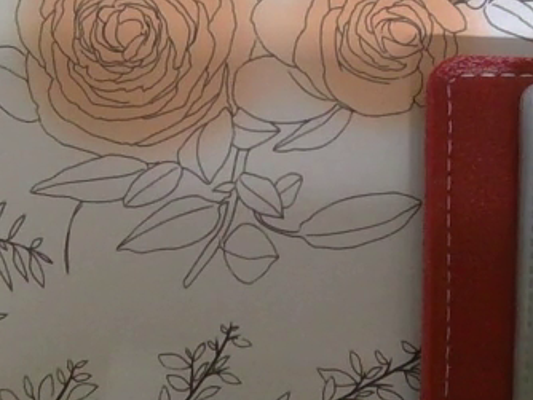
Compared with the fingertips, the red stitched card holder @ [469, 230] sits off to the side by 3 cm right.
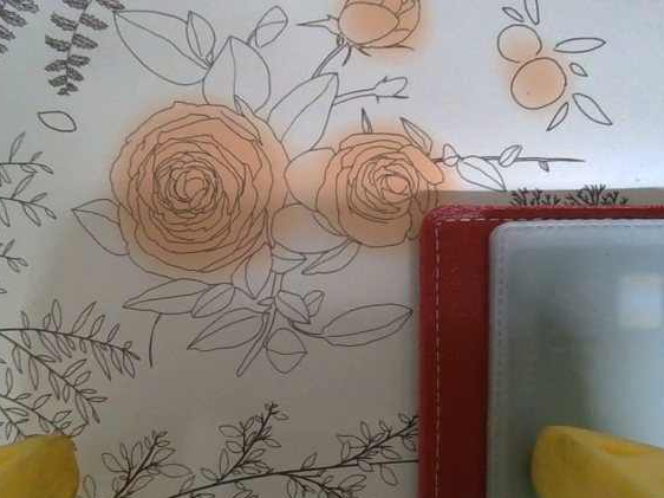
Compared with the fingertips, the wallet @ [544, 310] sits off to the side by 5 cm right.
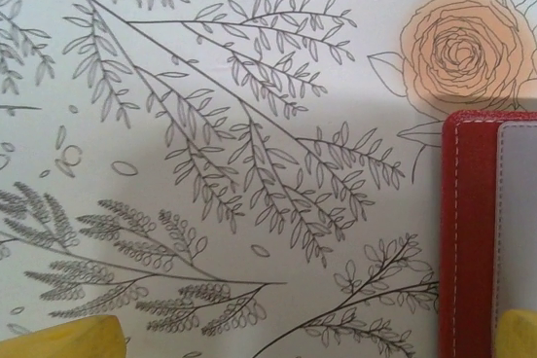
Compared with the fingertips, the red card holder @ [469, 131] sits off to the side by 4 cm right.
